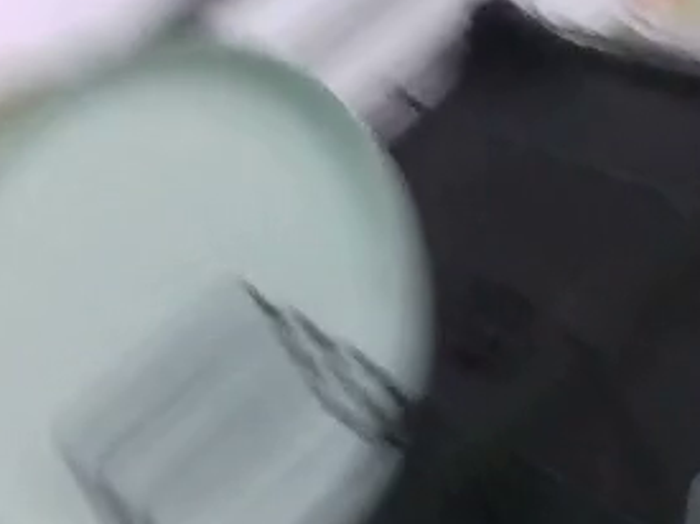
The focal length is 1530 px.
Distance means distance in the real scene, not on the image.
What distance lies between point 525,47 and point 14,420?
0.35 metres

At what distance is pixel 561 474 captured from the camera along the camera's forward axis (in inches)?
21.39

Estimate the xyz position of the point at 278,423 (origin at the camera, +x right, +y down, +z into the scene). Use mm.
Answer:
(-25, 57, 544)

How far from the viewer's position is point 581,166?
0.67 metres

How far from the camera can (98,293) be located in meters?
0.51

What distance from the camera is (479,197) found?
2.251 ft

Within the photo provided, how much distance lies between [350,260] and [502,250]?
124 millimetres

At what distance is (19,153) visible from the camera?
48.5 cm

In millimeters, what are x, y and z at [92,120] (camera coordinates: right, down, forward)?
(-83, -46, 493)

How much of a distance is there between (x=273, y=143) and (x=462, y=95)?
0.794 feet

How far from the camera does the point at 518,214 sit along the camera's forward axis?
666 millimetres

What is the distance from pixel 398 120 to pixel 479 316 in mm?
140

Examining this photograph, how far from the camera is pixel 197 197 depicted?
0.52 m

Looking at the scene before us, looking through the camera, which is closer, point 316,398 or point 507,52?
point 316,398

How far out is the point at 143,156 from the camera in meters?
0.50

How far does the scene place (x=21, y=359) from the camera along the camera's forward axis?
498mm

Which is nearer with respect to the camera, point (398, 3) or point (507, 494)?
point (507, 494)

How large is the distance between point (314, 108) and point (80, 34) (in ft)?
0.44

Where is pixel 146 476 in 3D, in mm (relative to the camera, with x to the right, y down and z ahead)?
(-69, 73, 524)

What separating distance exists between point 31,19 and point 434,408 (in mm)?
218

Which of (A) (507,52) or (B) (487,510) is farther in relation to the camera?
(A) (507,52)
